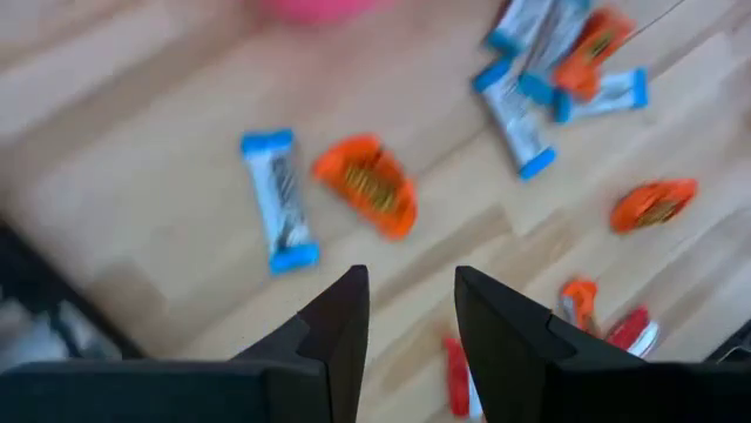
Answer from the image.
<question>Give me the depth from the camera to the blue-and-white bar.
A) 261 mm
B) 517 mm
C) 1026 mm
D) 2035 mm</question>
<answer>A</answer>
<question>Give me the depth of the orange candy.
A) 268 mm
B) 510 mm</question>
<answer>A</answer>
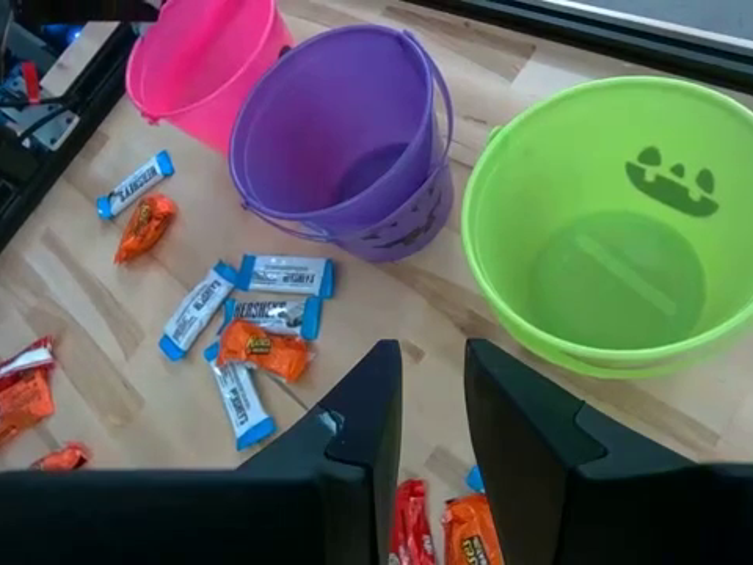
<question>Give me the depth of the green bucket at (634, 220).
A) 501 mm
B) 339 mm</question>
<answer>B</answer>
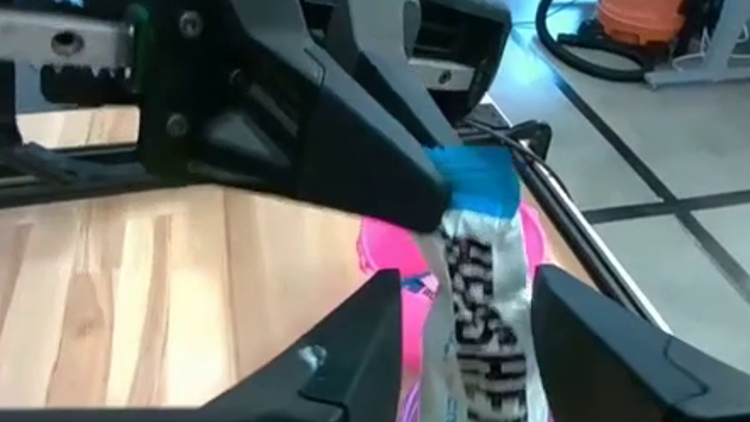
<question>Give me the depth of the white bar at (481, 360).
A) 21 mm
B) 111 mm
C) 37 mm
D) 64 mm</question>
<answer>B</answer>
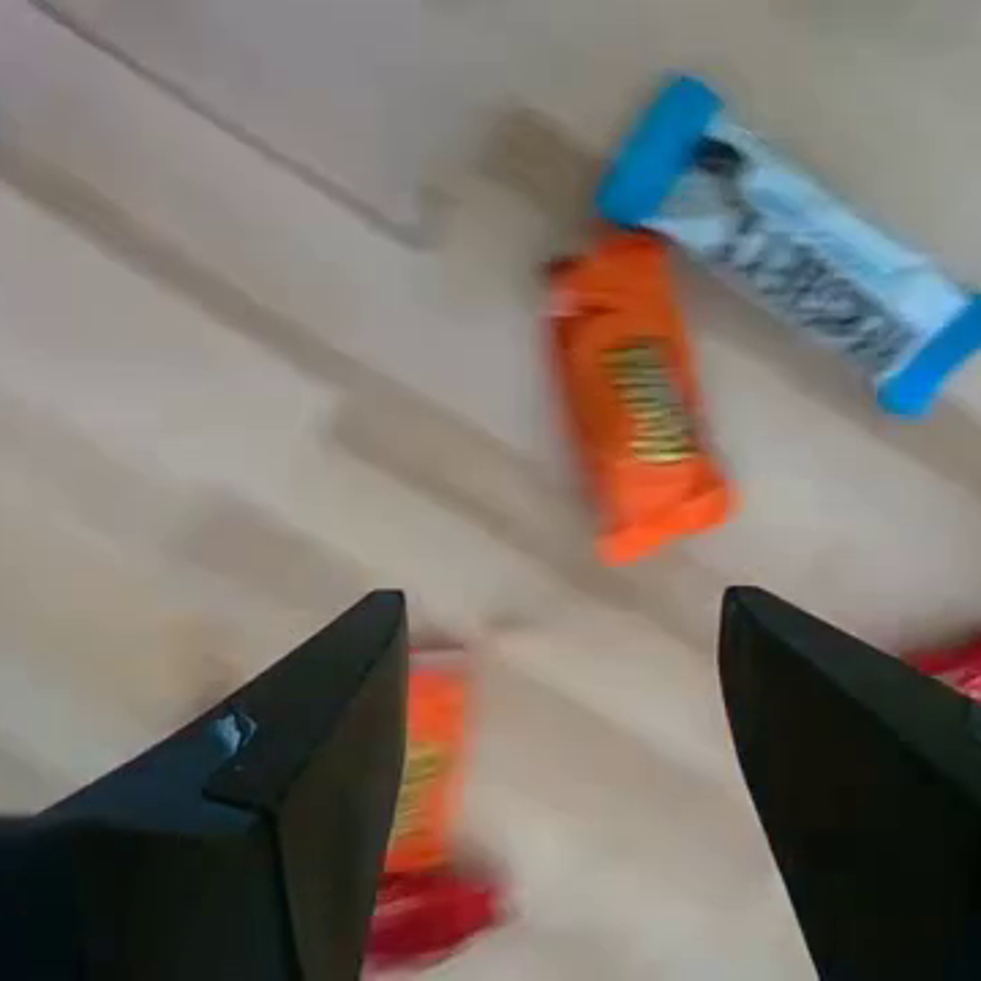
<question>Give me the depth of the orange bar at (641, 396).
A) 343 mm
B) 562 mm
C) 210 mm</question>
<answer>C</answer>
